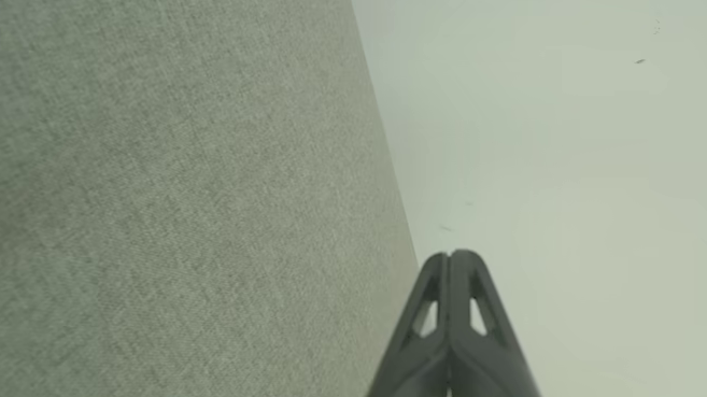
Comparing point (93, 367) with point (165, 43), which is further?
point (165, 43)

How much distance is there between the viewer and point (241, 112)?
25.6 centimetres

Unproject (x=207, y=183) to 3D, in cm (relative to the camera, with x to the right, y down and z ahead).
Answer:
(-5.9, -0.6, 23.0)

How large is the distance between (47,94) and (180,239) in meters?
0.07

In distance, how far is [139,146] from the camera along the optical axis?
20.0cm

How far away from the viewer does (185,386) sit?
7.78 inches

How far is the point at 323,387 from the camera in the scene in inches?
11.41

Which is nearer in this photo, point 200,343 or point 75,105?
point 75,105

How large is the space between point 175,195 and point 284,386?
10.9cm

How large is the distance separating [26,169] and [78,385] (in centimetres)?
6.4

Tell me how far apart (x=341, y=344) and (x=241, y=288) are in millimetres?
103

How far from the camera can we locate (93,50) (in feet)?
0.62

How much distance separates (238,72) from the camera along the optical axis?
26.0 cm

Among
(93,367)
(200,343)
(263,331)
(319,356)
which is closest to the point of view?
(93,367)

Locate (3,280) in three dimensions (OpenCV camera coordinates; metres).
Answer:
(-0.092, 0.022, 0.150)

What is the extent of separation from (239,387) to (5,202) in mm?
115

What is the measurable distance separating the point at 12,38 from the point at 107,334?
3.52 inches

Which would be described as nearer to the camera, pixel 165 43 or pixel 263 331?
pixel 165 43

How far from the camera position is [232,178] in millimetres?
244

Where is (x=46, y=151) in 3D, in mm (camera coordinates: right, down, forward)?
(-88, -13, 168)

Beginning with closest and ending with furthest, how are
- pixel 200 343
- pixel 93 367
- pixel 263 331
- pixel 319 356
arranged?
pixel 93 367 < pixel 200 343 < pixel 263 331 < pixel 319 356

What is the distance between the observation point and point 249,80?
26.6 cm

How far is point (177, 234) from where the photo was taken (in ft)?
0.69
